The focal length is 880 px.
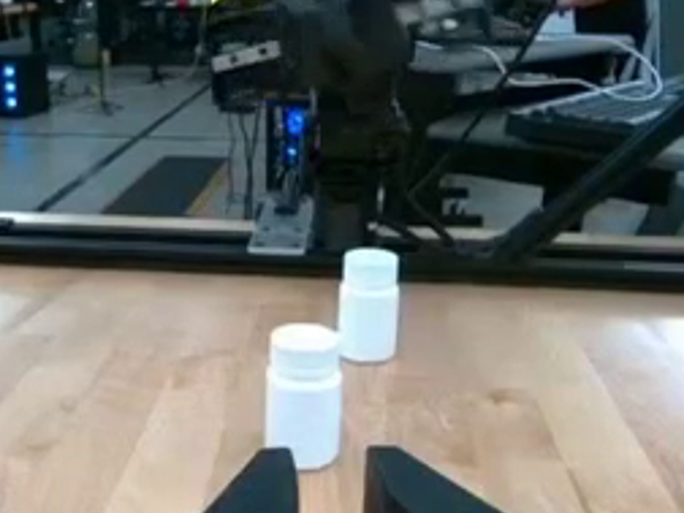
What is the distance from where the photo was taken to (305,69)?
54.2 centimetres

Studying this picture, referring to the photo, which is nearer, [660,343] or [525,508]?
[525,508]

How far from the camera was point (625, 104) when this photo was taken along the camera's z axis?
1.102m

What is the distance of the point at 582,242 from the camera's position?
85.2 cm

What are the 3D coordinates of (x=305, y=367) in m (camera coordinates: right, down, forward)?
(-0.020, 0.058, 0.453)

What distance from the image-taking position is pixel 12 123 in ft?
15.046

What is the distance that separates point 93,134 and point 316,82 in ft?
12.854

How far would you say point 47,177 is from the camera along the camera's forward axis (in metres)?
3.498

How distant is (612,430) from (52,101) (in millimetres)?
4622

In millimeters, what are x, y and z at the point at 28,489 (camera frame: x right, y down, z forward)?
(-162, 121, 432)

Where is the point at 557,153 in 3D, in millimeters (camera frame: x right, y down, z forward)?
(249, -119, 1082)

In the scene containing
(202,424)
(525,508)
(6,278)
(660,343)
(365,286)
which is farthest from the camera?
(6,278)

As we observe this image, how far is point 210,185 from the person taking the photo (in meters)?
3.213

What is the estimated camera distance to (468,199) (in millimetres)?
1138

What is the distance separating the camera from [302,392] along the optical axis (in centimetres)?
45.5

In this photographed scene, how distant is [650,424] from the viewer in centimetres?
54.2

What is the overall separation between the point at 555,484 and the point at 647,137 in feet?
1.389

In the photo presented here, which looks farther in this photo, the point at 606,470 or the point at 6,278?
the point at 6,278

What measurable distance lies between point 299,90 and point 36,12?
4154mm

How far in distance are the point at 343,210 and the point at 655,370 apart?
28.9 centimetres

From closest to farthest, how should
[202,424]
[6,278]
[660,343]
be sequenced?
[202,424]
[660,343]
[6,278]

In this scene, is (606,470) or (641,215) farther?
(641,215)

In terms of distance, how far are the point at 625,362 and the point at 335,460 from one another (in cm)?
25.4
